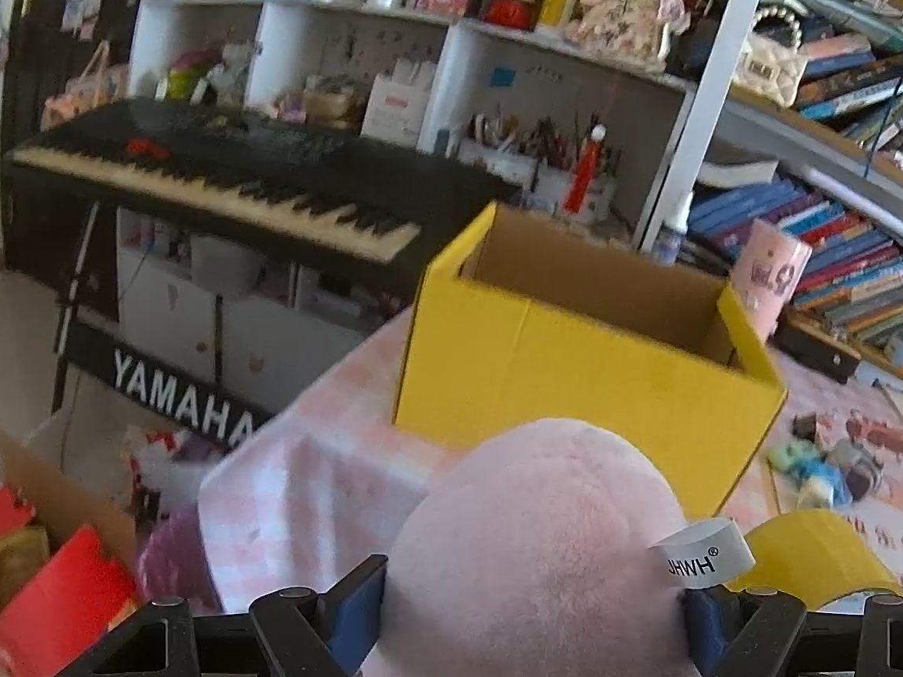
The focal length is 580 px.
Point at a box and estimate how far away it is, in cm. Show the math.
Position in the image: (529, 322)
Edges: (416, 307), (774, 418)
Apparent span = sqrt((774 - 416)^2 + (418 - 307)^2) = 375 px
Actual span ≈ 23.5 cm
Depth = focal length * actual span / apparent span = 580 * 23.5 / 375 = 36.3 cm
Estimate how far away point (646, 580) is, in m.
0.113
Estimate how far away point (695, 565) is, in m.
0.111
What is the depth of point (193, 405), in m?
0.926
